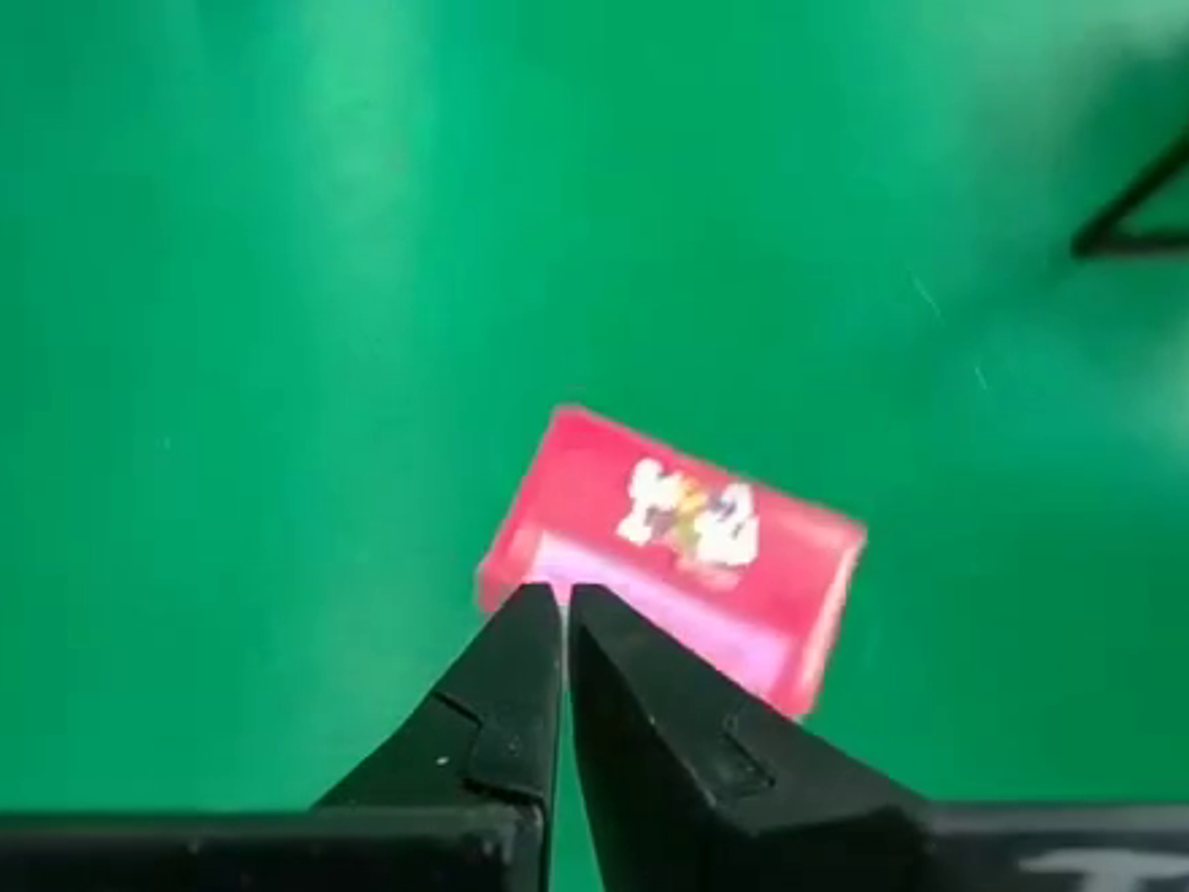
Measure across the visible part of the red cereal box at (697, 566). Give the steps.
True size ≈ 6.9 cm
Opposite edges: (514, 502), (838, 616)
Apparent size = √((838 − 514)² + (616 − 502)²) = 343 px
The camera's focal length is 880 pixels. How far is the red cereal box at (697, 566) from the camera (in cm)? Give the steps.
Distance from the camera = focal length × true size / apparent size = 880 × 6.9 / 343 = 17.7 cm
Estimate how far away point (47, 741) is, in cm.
28.4
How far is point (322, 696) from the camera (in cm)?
28.9
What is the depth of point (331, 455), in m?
0.315
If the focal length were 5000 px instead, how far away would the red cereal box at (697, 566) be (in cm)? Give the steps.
Distance from the camera = focal length × true size / apparent size = 5000 × 6.9 / 343 = 100.6 cm
